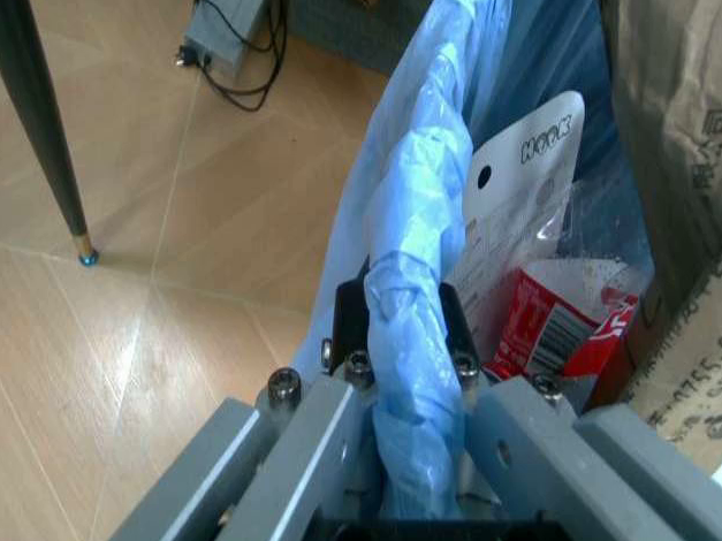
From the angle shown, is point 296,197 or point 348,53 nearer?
point 296,197

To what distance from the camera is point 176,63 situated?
97.8cm

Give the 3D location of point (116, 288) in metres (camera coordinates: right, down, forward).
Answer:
(-0.529, 0.029, 0.811)

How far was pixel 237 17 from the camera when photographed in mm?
1009

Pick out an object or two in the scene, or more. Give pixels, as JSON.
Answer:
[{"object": "red wrapper", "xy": [557, 327]}]

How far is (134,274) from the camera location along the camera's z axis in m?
0.828

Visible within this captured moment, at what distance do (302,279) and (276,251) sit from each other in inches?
3.20

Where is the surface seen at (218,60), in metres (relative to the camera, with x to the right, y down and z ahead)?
(-0.375, -0.415, 0.989)

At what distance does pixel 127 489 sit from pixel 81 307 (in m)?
0.298

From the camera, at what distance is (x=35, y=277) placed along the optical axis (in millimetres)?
775

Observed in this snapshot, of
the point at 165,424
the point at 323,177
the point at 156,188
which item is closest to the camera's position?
the point at 165,424

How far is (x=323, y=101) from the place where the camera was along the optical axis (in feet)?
3.560

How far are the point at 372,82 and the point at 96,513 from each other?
104.9cm

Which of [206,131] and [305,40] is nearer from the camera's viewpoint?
[206,131]

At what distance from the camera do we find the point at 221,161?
0.951 m

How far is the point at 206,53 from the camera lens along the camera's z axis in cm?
97.9

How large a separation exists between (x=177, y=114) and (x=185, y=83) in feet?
0.244

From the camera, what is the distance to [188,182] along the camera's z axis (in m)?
0.912
